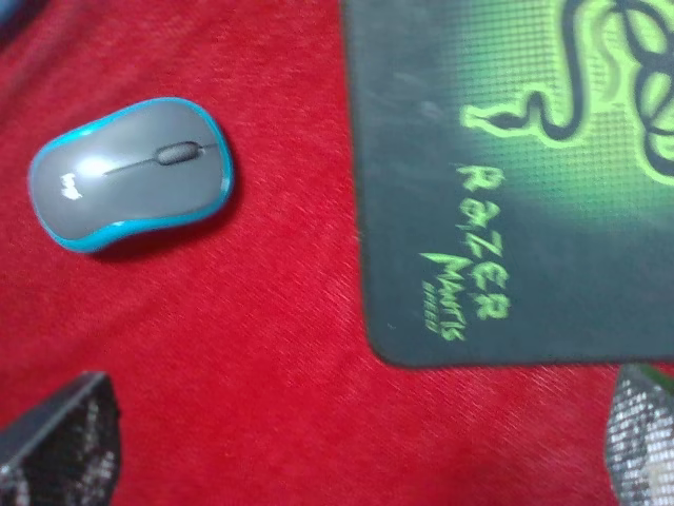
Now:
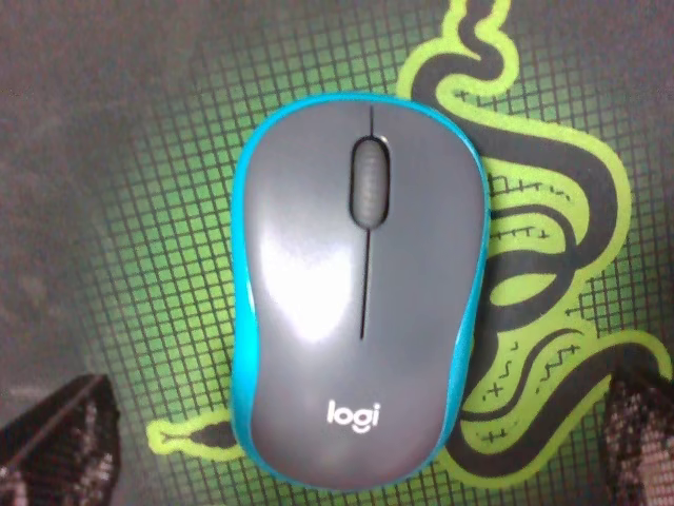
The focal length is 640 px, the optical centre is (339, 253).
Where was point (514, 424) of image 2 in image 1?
out of view
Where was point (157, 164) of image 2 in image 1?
out of view
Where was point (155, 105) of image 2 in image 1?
out of view
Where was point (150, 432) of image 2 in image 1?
[467, 113]
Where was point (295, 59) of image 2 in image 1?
out of view
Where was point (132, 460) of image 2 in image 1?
[453, 128]
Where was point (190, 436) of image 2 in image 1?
[489, 119]
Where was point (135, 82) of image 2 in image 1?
out of view
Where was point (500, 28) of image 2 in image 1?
out of view
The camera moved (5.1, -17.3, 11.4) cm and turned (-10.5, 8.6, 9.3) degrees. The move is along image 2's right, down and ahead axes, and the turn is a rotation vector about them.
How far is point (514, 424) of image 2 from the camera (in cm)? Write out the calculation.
Same point in image 1: out of view, so can't triangulate
Depth by eye ≈ 18.0 cm
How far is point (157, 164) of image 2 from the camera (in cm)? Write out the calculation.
Same point in image 1: out of view, so can't triangulate
Depth by eye ≈ 15.7 cm
